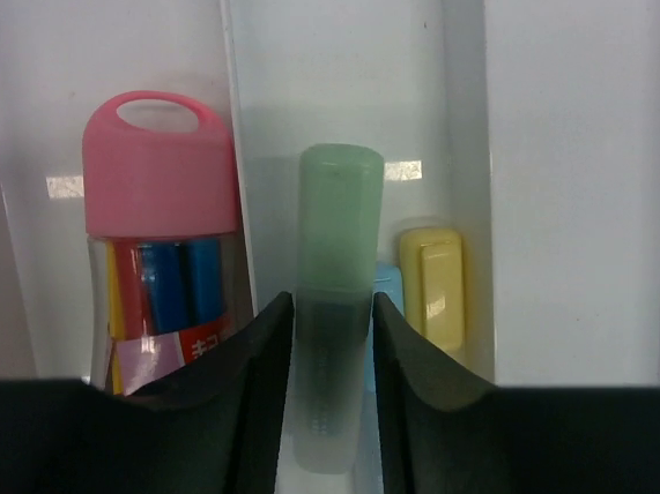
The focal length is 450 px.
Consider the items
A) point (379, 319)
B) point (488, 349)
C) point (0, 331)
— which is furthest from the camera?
point (488, 349)

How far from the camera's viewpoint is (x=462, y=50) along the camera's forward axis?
161 mm

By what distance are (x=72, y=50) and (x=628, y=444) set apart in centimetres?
17.0

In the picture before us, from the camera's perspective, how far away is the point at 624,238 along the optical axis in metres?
0.184

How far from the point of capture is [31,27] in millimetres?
142

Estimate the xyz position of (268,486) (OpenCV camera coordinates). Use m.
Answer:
(-0.014, 0.054, 0.101)

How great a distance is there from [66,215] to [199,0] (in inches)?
3.24

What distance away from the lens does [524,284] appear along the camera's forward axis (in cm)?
17.9

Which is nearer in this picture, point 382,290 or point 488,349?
point 382,290

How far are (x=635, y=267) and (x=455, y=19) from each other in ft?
0.422

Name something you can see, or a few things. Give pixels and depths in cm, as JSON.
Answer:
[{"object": "pink glue stick", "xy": [162, 178], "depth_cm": 11.6}, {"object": "yellow marker", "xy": [429, 275], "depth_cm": 15.7}, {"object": "mint green marker", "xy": [340, 207], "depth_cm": 13.5}, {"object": "light blue marker", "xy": [388, 285], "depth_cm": 15.7}]

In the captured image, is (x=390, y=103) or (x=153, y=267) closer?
(x=153, y=267)

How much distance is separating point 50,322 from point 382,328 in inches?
4.55

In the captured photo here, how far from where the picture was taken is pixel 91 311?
156 mm

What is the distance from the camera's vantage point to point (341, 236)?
13.7cm

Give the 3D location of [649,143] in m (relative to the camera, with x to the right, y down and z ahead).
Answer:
(0.133, -0.043, 0.180)

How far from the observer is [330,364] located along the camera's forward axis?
5.78 inches

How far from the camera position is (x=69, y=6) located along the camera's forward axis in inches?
5.61
